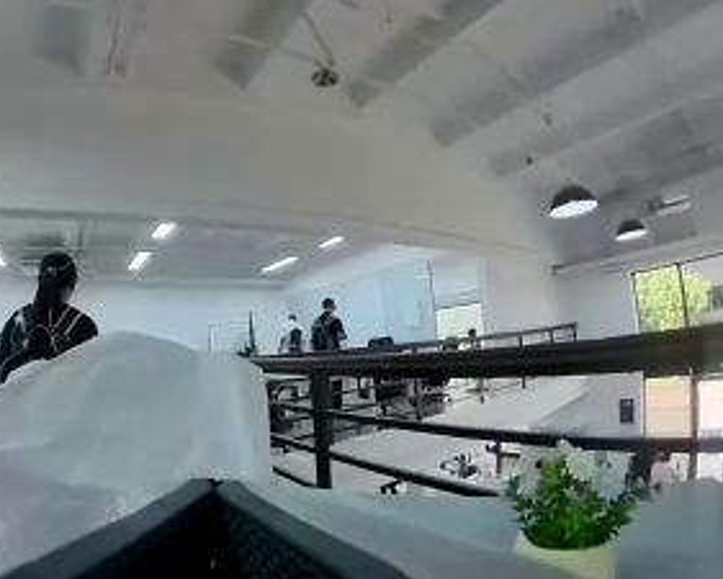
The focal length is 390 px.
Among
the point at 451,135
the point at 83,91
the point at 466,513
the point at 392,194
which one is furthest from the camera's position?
the point at 451,135

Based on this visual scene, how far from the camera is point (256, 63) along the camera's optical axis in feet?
10.13

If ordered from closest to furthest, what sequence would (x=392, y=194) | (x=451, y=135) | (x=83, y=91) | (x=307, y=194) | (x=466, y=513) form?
1. (x=466, y=513)
2. (x=83, y=91)
3. (x=307, y=194)
4. (x=392, y=194)
5. (x=451, y=135)

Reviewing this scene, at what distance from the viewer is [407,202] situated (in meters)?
4.67

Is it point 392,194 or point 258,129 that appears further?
point 392,194

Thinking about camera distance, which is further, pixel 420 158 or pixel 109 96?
pixel 420 158

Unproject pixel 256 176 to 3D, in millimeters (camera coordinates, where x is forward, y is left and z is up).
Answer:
(3334, 904, 1029)

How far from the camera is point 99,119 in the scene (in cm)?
245.4

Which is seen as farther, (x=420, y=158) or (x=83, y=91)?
(x=420, y=158)

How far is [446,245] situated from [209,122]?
336.5cm

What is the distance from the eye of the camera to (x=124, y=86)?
264.9 cm

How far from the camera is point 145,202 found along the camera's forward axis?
2.61 metres

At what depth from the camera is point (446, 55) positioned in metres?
3.83

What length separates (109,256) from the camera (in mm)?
4387

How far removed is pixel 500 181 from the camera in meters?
6.34

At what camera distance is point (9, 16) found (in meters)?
1.66

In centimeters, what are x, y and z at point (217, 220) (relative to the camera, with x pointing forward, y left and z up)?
(300.2, 115.1, 58.3)

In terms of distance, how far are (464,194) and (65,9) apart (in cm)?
506.1

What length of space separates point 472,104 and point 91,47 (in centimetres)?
428.8

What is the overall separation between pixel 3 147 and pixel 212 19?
1.94 m

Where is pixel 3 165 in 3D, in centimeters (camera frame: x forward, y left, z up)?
(191.0, 245.1, 93.5)

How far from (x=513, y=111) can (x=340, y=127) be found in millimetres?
2132

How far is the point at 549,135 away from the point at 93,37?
5.59m
